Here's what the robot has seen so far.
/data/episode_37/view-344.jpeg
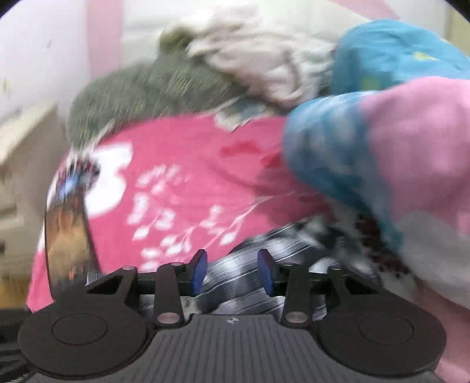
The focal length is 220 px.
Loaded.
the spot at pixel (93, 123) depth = 0.356 metres
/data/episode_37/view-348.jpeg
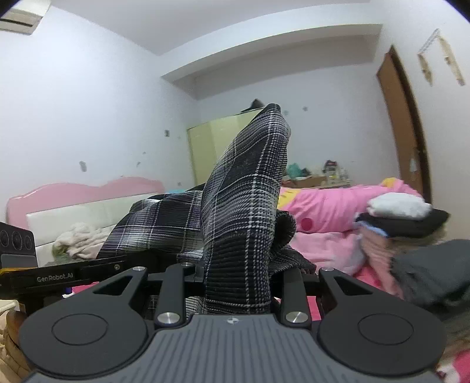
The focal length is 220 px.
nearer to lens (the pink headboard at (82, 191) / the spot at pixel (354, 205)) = the spot at pixel (354, 205)
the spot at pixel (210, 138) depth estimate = 2.464 metres
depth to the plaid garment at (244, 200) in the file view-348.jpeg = 0.086 metres
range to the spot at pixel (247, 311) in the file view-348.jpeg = 0.074 metres
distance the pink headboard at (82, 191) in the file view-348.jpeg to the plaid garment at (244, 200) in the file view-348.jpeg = 1.641 metres
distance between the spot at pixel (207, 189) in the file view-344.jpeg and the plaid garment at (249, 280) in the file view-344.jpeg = 0.132 metres
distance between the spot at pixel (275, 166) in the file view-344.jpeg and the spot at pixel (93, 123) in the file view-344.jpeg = 0.361 metres
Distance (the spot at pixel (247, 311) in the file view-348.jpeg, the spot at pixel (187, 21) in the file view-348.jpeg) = 2.815 metres
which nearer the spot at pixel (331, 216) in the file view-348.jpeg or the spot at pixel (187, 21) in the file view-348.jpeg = the spot at pixel (331, 216) in the file view-348.jpeg
